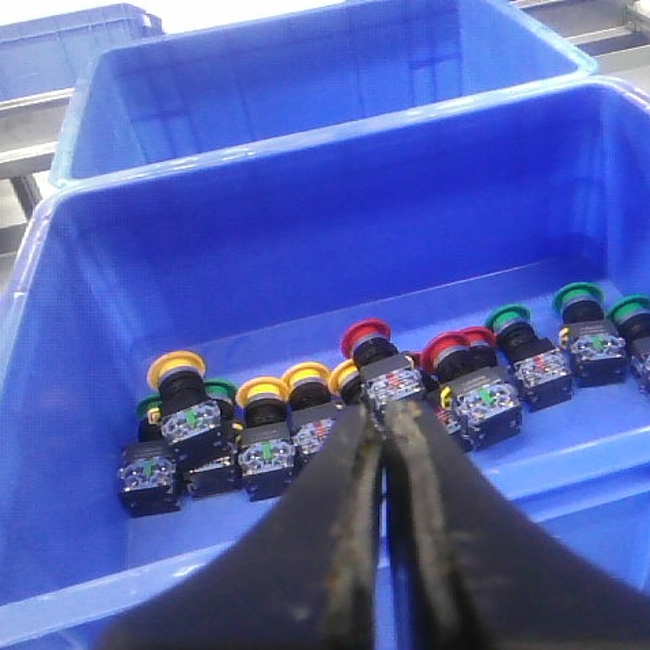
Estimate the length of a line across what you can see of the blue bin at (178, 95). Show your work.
Physical size ≈ 42.8 cm
Edge pixels: (65, 119), (547, 29)
Apparent size = sqrt((547 - 65)^2 + (119 - 29)^2) = 490 px
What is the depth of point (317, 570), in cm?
7.1
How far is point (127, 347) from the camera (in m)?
0.52
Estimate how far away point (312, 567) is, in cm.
7.1
